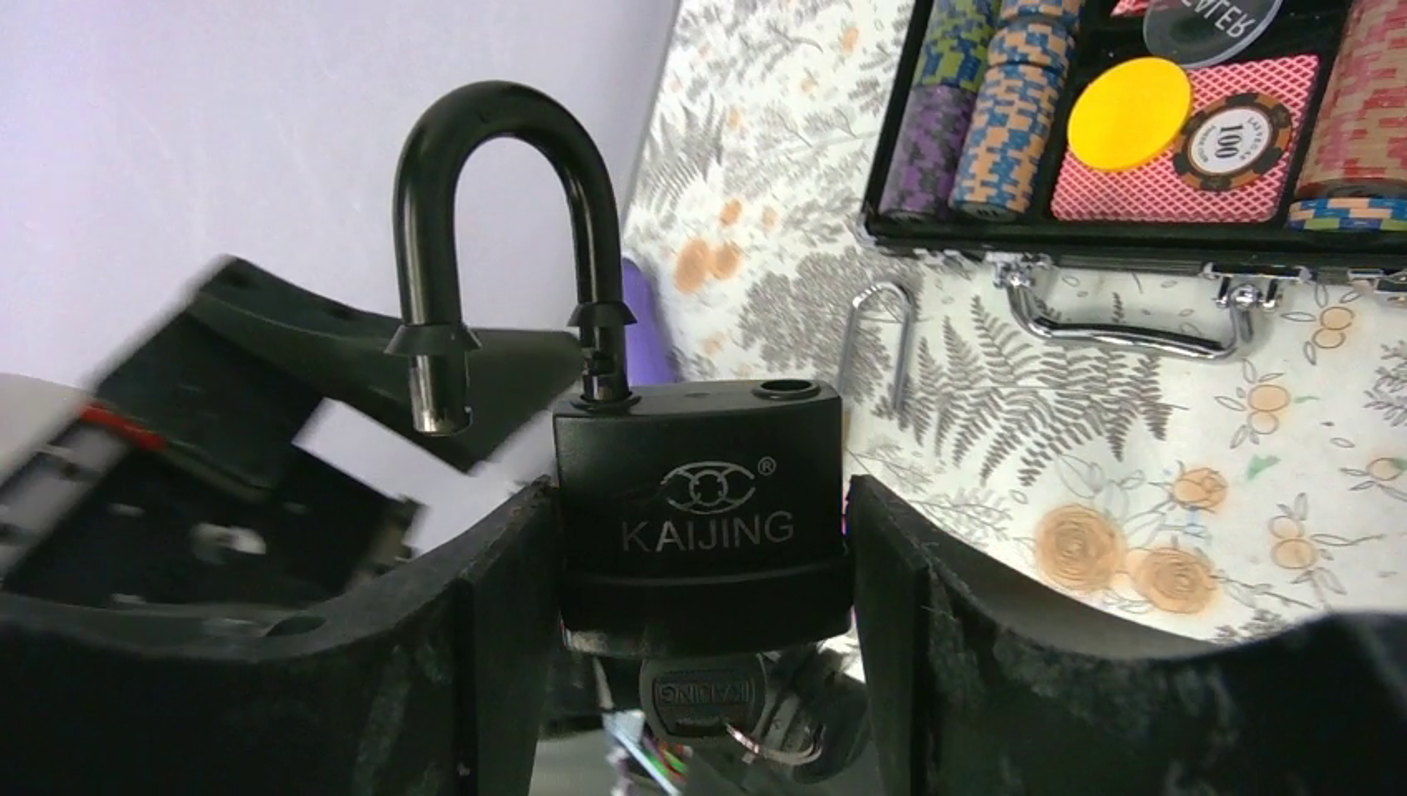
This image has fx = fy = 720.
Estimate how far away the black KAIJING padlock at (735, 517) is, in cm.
12.8
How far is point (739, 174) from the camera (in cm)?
56.0
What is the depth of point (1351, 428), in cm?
26.3
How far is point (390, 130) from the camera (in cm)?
62.3
